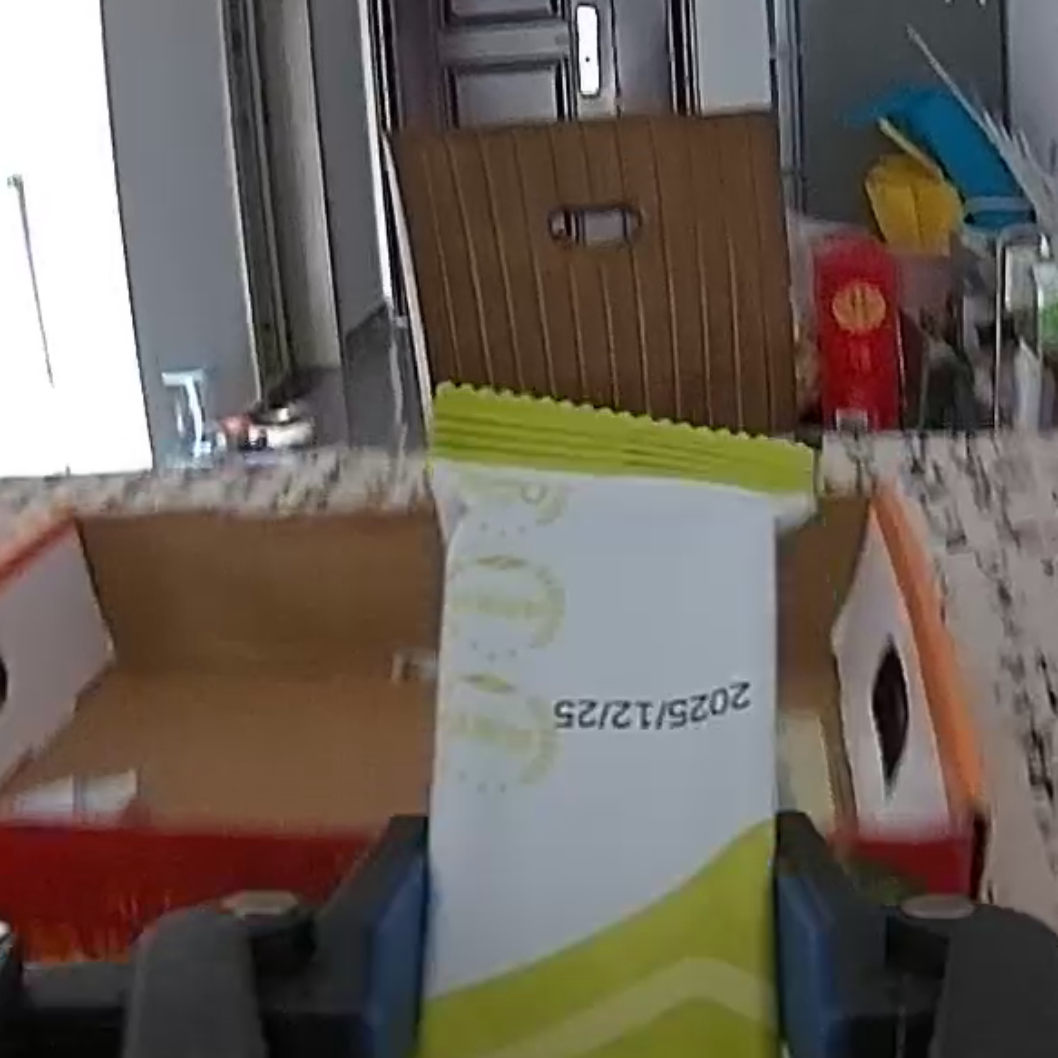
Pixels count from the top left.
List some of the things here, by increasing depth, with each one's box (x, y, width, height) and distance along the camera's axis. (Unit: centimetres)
- brown chair: [394, 113, 403, 321], 133.2 cm
- red box: [815, 234, 89, 196], 205.2 cm

